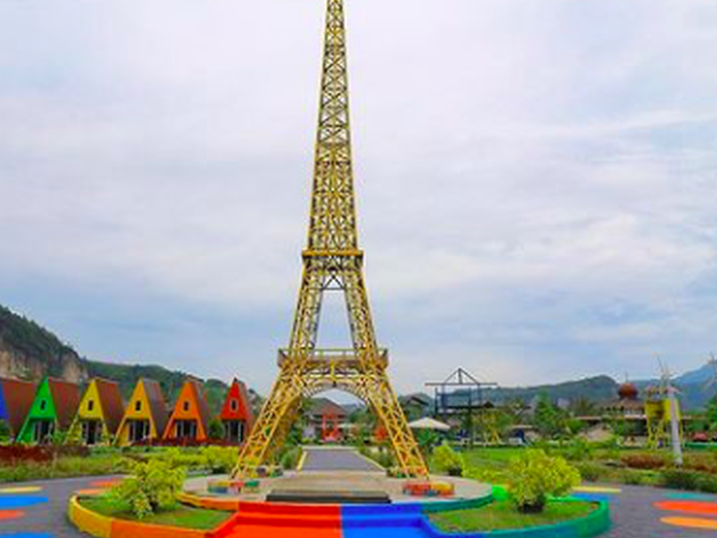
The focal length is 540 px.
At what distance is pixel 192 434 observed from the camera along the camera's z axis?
4517cm

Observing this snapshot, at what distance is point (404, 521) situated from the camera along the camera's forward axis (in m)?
13.5

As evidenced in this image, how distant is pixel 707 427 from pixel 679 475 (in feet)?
174

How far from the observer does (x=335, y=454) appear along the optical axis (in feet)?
159

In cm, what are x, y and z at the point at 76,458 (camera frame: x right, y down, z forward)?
(-1582, 1064, 2892)

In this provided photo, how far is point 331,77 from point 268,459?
1785 centimetres

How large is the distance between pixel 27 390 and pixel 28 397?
31.7 inches

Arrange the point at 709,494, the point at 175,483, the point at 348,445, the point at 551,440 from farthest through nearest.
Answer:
1. the point at 348,445
2. the point at 551,440
3. the point at 709,494
4. the point at 175,483

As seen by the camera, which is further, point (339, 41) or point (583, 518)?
point (339, 41)

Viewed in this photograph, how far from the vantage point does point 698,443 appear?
56882 millimetres

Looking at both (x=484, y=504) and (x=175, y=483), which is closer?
(x=175, y=483)

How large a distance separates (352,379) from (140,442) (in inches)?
1288

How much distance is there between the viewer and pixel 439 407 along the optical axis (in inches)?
2963

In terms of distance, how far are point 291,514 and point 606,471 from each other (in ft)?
68.6

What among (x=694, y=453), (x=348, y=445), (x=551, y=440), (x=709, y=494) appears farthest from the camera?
(x=348, y=445)

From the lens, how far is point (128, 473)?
25.5 meters

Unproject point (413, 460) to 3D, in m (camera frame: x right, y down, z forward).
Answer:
(1.84, 6.55, 18.11)

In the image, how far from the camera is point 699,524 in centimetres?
1527

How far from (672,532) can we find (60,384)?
48.2 m

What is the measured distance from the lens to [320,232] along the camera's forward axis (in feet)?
74.0

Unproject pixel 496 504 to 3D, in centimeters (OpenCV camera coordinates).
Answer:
(408, 704, 1593)

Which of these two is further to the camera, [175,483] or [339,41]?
[339,41]

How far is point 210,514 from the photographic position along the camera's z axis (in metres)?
13.5
